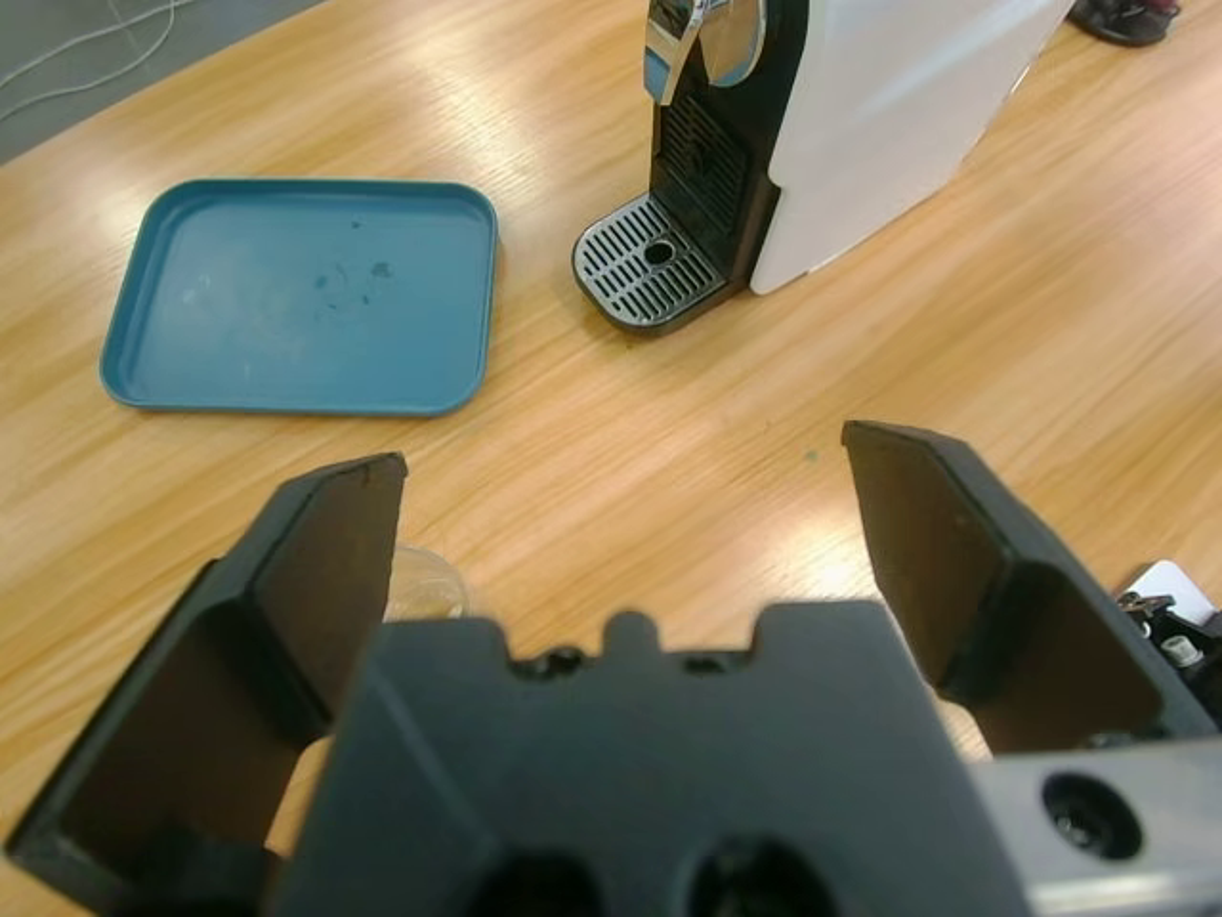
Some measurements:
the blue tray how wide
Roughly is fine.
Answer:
24 centimeters or so.
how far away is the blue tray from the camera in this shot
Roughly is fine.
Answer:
The camera is 37 centimeters from the blue tray.
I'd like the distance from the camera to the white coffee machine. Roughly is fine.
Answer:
Depth: 24 centimeters.
